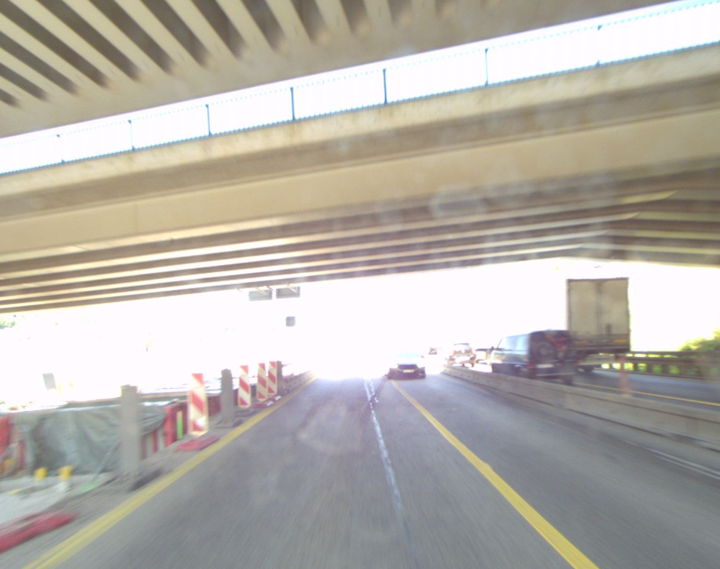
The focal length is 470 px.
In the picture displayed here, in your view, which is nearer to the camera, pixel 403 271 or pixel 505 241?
pixel 505 241

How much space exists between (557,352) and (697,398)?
3868 millimetres

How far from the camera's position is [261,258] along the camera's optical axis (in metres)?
16.9

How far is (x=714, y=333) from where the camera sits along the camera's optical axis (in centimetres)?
2134

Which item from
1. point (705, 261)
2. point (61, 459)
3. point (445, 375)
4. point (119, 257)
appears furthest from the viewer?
point (445, 375)

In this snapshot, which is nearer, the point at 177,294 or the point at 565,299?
the point at 565,299

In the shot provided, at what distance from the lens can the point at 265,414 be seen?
39.9 ft

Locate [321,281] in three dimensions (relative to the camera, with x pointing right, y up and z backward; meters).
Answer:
(-1.76, 0.04, -21.86)

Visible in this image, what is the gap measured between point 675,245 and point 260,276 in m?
16.1

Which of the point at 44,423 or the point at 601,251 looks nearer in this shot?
the point at 44,423

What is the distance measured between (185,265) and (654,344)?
23.7 m

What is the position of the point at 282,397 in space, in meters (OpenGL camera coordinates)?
(-2.66, -3.89, -15.75)

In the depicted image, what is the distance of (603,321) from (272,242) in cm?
1280

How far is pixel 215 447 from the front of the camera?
786 cm

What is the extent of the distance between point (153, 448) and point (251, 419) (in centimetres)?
227

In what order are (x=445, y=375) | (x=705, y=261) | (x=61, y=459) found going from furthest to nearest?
1. (x=445, y=375)
2. (x=705, y=261)
3. (x=61, y=459)

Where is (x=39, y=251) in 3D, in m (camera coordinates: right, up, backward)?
(-10.15, 0.98, -15.25)

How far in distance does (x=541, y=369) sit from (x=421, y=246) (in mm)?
6139

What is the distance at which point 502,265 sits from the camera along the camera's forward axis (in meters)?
20.0

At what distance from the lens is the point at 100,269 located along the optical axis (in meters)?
17.2

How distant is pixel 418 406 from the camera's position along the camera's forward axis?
40.6 feet

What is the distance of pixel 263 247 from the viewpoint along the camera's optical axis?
15.6m

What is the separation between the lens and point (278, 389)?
16.2m
